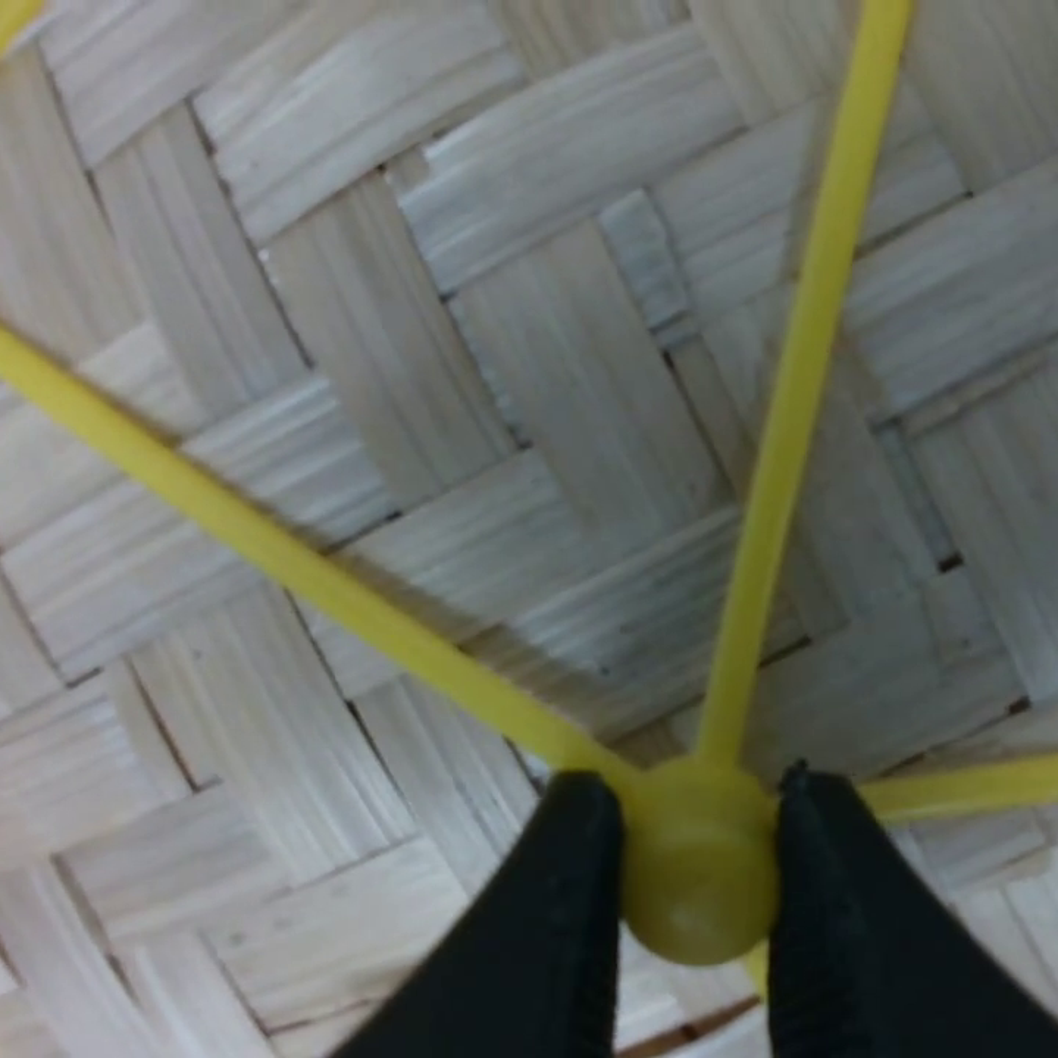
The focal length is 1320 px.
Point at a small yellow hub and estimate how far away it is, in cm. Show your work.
Location: (700, 813)
Opposite edges: (698, 964), (704, 763)
Size in pixels = sqrt((704 - 698)^2 + (964 - 763)^2) = 201 px
True size ≈ 1.7 cm
Distance from the camera = focal length * true size / size in pixels = 1320 * 1.7 / 201 = 11.2 cm
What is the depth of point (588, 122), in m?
0.117
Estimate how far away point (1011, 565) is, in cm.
12.2
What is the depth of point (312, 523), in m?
0.121
